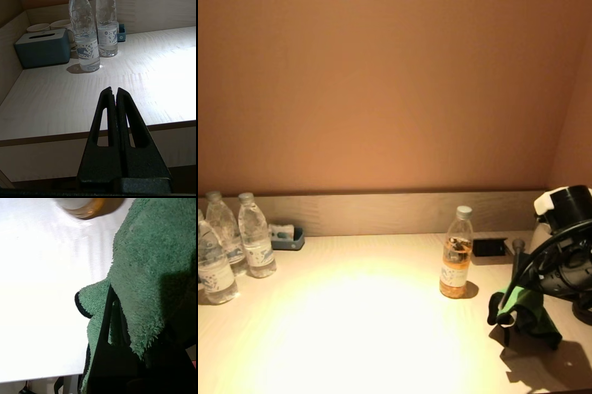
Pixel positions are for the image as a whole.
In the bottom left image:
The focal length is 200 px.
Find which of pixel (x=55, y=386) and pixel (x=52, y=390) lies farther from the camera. pixel (x=52, y=390)
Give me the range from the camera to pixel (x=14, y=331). 34.8 cm
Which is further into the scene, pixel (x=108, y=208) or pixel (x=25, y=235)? pixel (x=25, y=235)
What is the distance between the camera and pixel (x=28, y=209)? 33.3 cm
